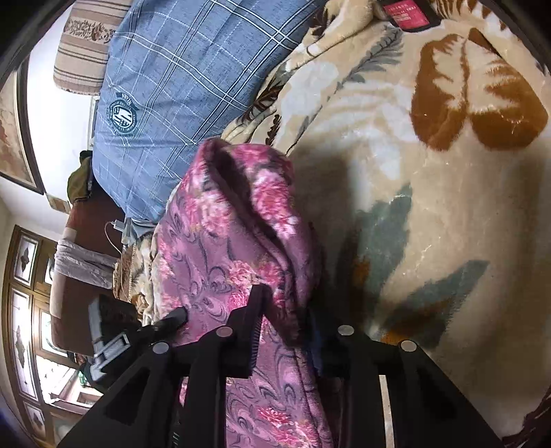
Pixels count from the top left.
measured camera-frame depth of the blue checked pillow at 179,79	12 inches
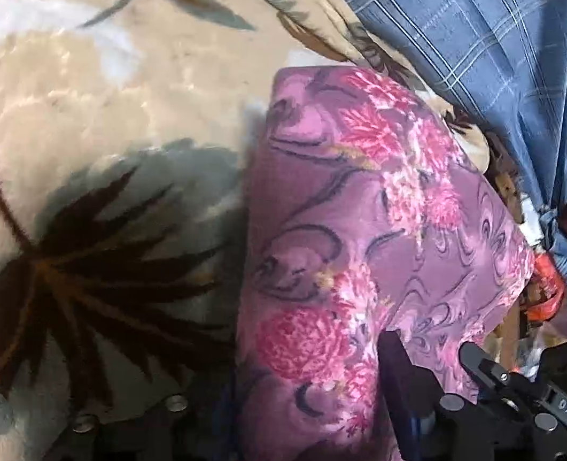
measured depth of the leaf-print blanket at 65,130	4 inches
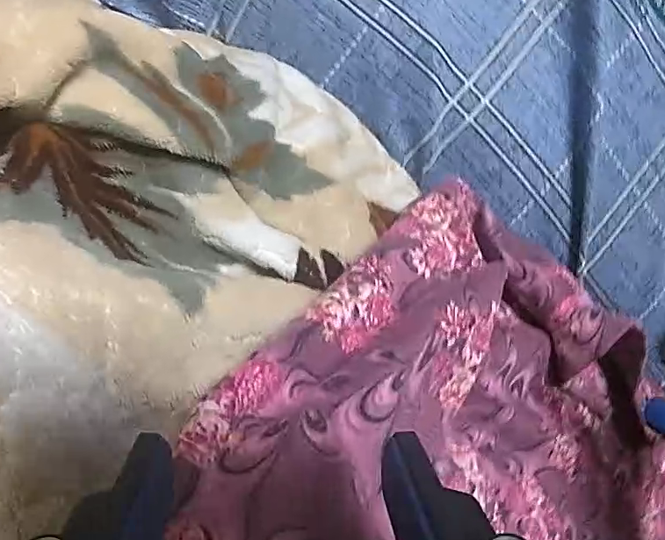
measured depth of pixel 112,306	6 inches
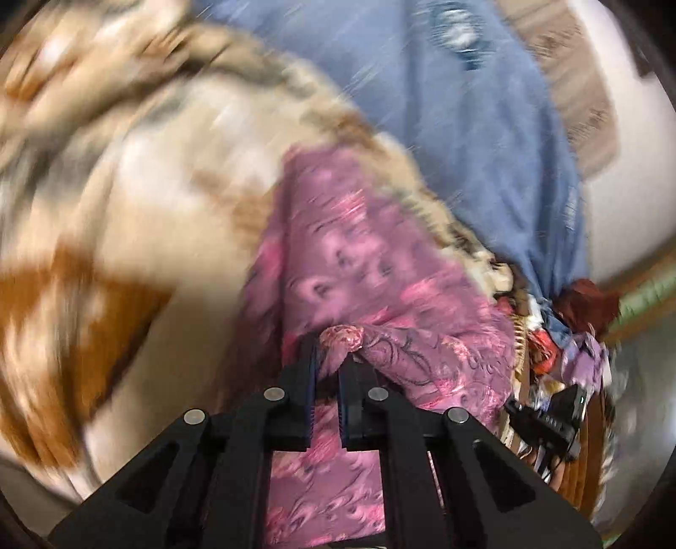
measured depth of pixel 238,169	7 inches
